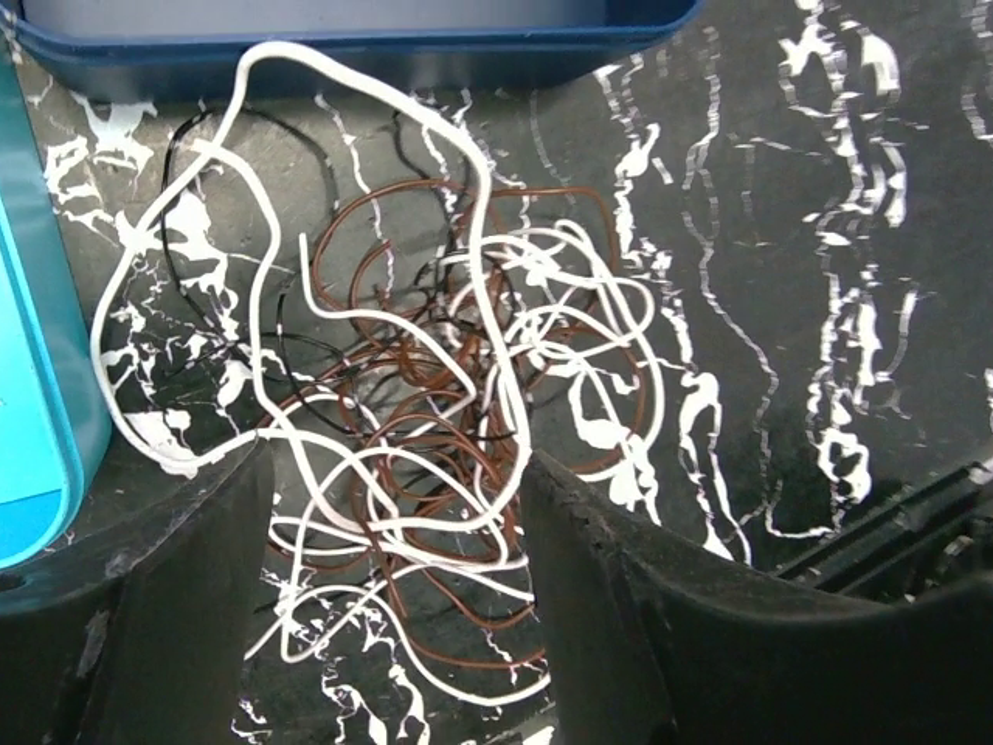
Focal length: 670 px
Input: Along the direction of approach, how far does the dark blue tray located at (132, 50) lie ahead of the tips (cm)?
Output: Something like 7.0 centimetres.
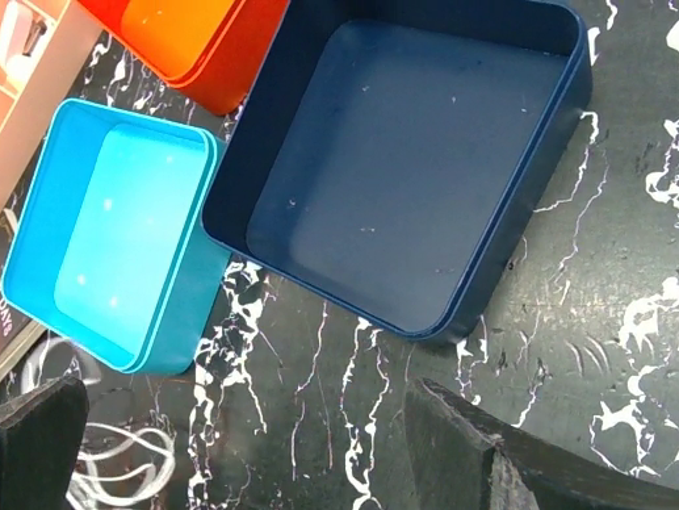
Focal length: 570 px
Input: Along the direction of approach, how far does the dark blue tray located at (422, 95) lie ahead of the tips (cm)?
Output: Something like 26.6 centimetres.
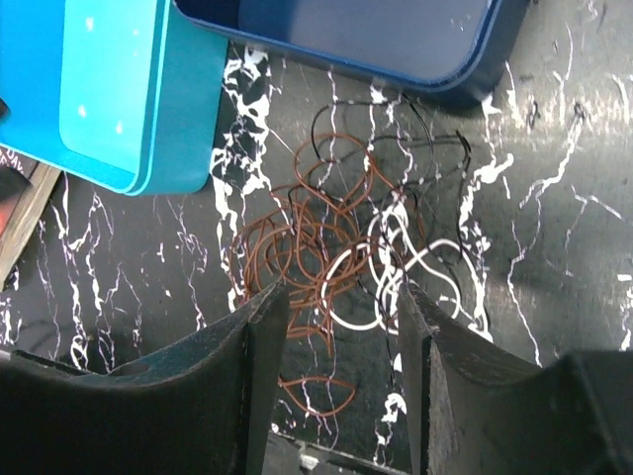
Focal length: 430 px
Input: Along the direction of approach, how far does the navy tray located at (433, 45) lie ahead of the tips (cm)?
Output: Something like 15.3 centimetres.
